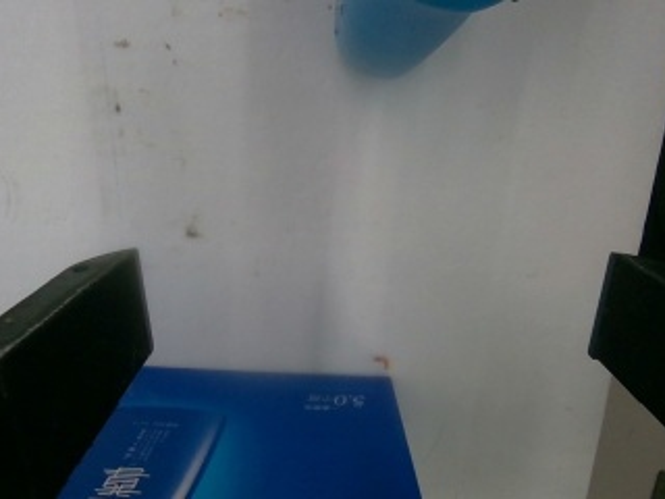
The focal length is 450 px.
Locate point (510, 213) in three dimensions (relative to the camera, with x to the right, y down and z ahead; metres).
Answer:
(0.099, -0.020, 0.253)

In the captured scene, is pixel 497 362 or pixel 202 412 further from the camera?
pixel 497 362

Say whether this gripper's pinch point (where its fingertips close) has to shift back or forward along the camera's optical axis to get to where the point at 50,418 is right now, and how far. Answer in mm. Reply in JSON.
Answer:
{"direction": "back", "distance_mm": 47}

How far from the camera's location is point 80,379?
7.4cm

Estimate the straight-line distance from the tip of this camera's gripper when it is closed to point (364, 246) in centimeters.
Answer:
14.4

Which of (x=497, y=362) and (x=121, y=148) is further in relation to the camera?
(x=497, y=362)

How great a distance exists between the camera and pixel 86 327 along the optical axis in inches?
2.96

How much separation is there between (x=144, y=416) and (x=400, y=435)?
129mm

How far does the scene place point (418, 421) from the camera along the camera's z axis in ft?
0.942

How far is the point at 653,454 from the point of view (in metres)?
0.299

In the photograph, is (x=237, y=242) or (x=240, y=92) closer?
(x=240, y=92)

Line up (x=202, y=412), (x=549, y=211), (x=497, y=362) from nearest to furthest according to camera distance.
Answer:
1. (x=202, y=412)
2. (x=549, y=211)
3. (x=497, y=362)

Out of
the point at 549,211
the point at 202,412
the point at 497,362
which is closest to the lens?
the point at 202,412

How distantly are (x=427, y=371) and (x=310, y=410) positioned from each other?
0.080m

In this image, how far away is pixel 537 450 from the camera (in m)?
0.295

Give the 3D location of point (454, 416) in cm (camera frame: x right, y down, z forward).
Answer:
(7.7, 10.6, 28.7)

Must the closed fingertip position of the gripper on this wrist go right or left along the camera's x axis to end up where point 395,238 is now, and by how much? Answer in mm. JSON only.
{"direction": "right", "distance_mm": 28}

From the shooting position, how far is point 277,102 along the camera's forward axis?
0.772ft

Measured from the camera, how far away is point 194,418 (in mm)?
227

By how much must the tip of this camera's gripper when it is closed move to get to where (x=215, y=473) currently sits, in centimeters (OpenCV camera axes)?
(-5.8, 8.9, 8.0)

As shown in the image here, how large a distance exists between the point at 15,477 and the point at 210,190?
0.648 ft

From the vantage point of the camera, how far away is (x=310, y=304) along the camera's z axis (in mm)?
265

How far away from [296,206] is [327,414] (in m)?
0.112

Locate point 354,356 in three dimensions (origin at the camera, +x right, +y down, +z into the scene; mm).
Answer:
(13, 65, 275)

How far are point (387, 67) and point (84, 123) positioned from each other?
0.162 m

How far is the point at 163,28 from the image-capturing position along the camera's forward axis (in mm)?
225

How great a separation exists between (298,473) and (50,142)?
21.1 cm
